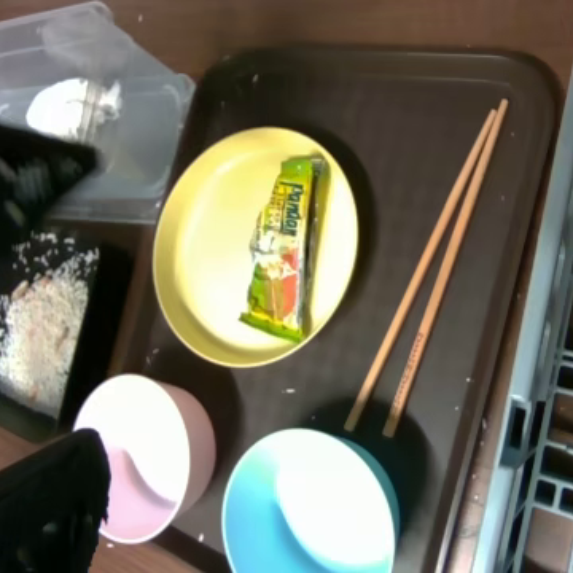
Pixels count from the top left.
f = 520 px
**How far left or right of the fingertips is the light-blue bowl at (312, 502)? Use a full sentence.**
The off-center distance of the light-blue bowl from the gripper centerline is 2.8 cm to the left.

**tcp to the light-blue bowl along the approach axis, how far
Use a full sentence.**
In the pointing direction, the distance still to close between the jaws and the light-blue bowl is 19.0 cm.

**I need the distance from the fingertips to the yellow plate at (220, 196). Use a full sentence.**
From the fingertips, the distance to the yellow plate comes to 36.9 cm.

